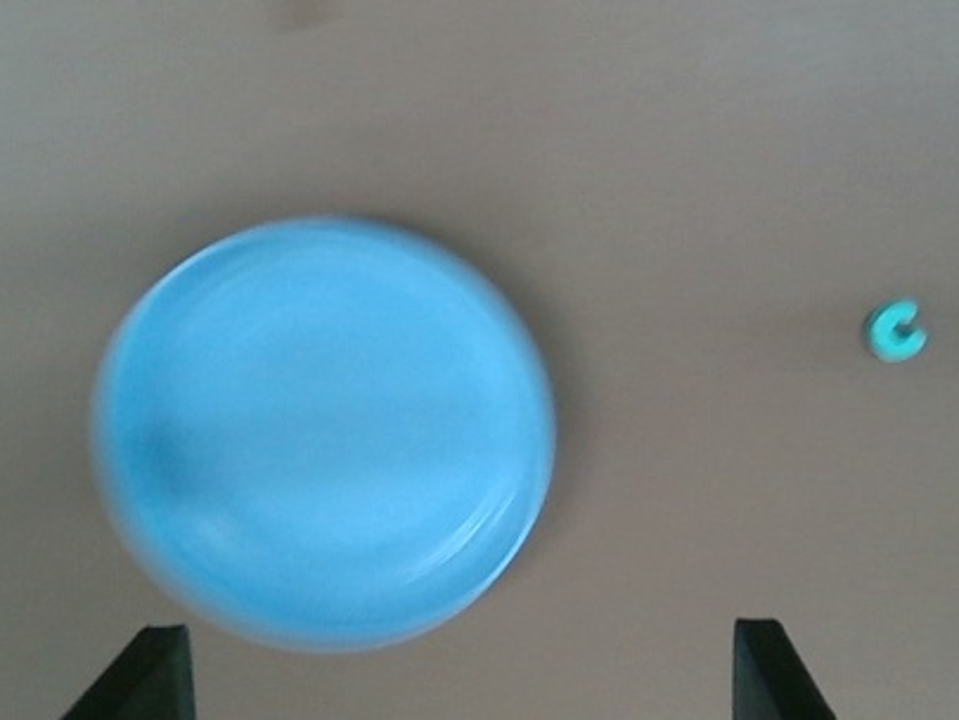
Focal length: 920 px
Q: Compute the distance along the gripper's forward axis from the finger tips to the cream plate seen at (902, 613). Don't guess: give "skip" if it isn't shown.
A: skip
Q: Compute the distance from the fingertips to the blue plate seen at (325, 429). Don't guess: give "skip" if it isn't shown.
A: about 269 mm
